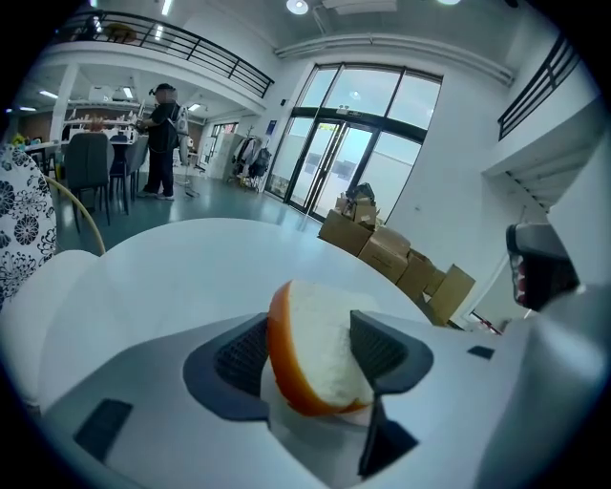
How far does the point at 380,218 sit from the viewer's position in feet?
8.94

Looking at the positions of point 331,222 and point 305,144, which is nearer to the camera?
point 331,222

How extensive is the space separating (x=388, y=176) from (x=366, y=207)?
1046mm

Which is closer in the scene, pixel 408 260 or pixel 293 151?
pixel 408 260

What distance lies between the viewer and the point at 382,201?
105.02 inches

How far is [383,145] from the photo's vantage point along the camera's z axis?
2449mm

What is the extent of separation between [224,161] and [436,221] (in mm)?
5746

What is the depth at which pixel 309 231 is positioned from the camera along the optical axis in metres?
2.69

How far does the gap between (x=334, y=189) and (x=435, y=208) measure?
2.08 m

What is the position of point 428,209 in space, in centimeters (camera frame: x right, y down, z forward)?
(208.5, -59.2, 203.4)

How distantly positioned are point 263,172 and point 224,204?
1571 mm

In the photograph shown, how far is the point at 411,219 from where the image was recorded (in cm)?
220.8

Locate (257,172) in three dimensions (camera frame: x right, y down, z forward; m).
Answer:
(-1.269, -1.811, 3.328)

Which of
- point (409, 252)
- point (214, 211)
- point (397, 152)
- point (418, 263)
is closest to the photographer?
point (418, 263)

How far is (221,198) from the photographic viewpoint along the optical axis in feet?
8.48

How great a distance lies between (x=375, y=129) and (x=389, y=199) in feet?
5.12

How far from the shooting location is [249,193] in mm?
3591

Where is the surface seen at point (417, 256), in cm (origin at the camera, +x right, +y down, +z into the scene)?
(174.4, 20.1, 195.9)

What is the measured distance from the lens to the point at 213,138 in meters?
4.56

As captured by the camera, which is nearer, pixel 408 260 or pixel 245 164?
pixel 408 260

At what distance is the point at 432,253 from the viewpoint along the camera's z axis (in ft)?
6.80

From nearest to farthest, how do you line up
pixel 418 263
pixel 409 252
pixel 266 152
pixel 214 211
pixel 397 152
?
1. pixel 418 263
2. pixel 409 252
3. pixel 214 211
4. pixel 397 152
5. pixel 266 152

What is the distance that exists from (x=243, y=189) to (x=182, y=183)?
5.314 ft
